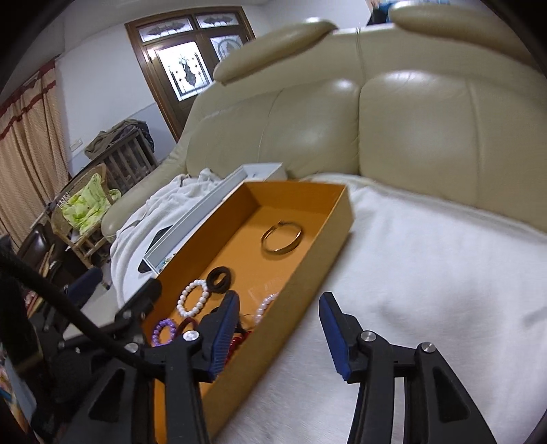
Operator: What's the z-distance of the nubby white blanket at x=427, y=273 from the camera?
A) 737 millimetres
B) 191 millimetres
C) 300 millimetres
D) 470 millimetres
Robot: B
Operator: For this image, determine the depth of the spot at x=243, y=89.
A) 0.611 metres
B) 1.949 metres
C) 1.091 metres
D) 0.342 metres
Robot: A
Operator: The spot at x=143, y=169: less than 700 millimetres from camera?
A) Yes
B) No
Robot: B
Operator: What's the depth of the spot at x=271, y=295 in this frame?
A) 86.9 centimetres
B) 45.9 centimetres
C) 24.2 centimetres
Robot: C
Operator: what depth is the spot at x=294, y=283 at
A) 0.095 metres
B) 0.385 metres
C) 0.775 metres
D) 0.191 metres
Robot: D
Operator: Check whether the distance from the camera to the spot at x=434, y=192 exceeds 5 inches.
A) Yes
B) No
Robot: A
